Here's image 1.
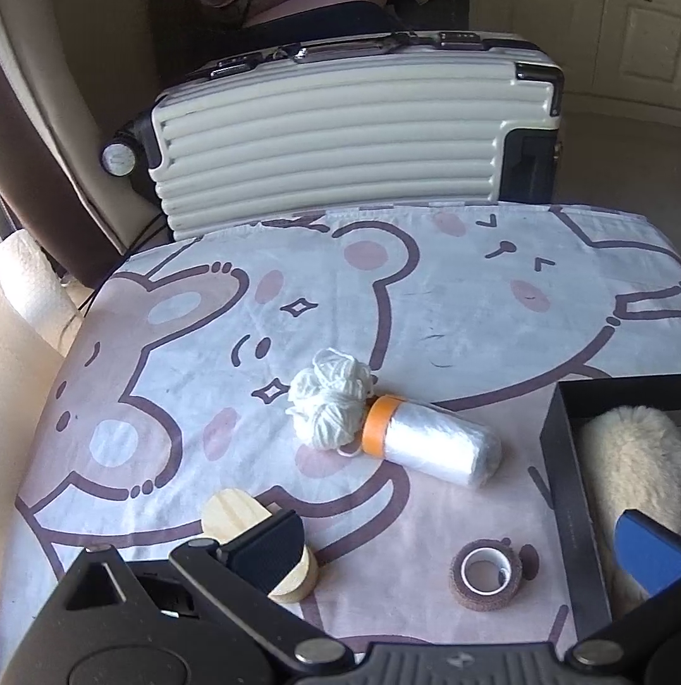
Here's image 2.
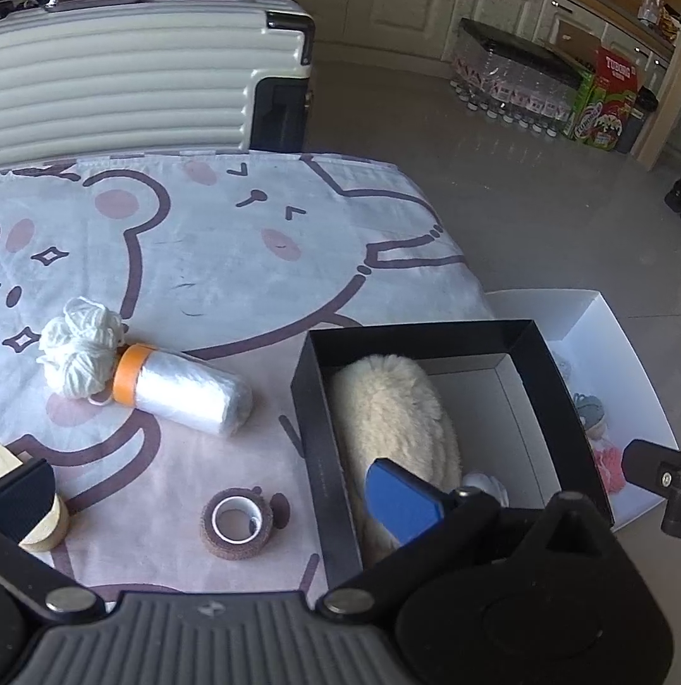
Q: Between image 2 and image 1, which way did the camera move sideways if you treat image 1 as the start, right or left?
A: Right.
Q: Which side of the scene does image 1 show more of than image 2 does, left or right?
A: Left.
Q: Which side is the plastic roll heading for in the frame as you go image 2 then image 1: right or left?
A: Right.
